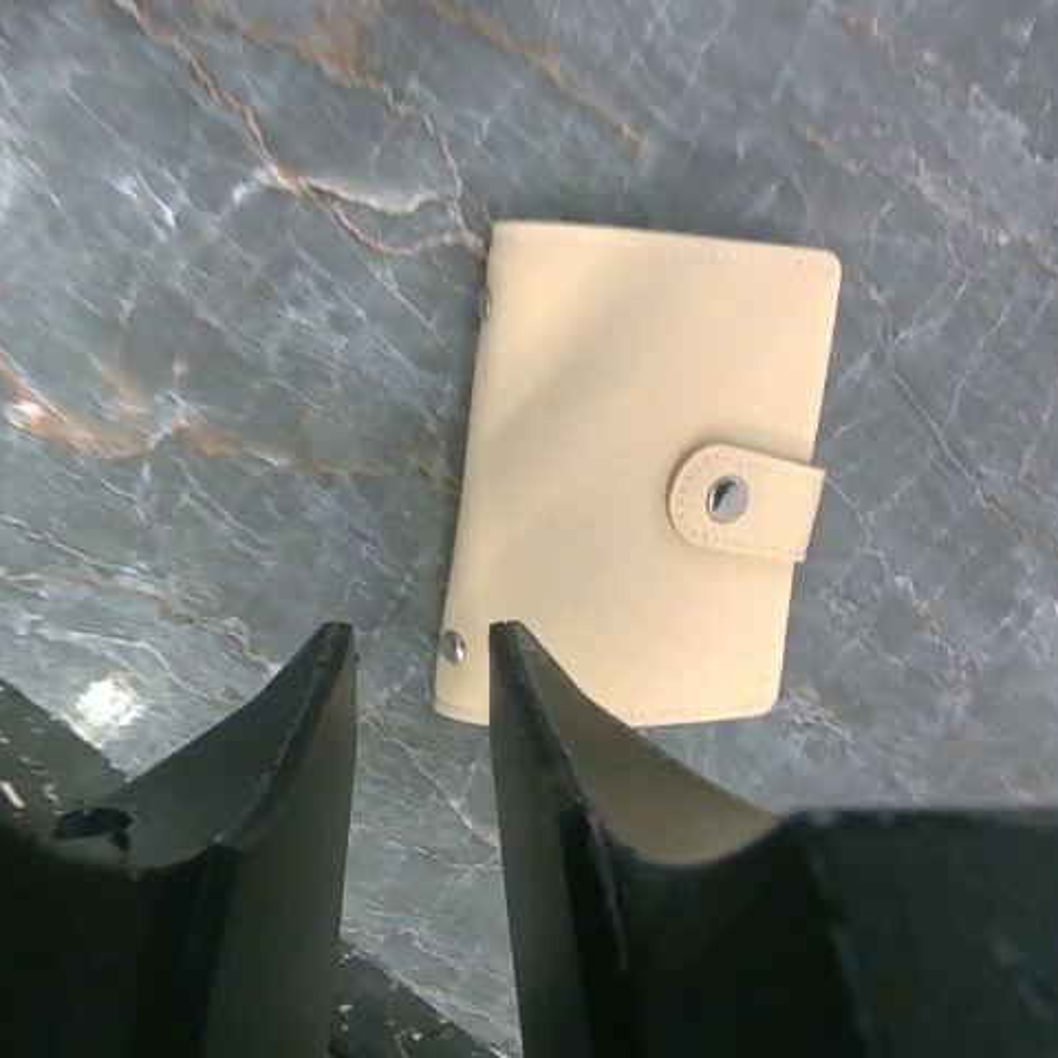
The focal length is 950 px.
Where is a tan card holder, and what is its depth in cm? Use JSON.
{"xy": [640, 479], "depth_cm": 19.7}
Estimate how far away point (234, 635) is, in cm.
20.2
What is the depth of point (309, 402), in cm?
19.6
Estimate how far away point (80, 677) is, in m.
0.195
